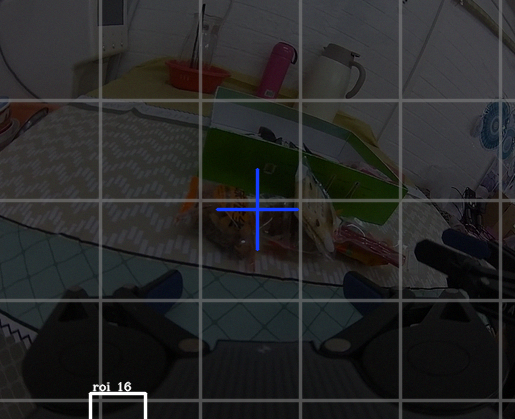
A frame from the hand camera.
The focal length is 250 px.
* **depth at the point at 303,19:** 587 mm
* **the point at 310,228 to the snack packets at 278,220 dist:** 36 mm
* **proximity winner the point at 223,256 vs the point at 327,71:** The point at 223,256
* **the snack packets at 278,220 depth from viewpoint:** 229 mm
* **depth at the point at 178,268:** 181 mm
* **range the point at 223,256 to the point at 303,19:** 746 mm
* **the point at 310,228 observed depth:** 203 mm
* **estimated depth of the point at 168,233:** 204 mm
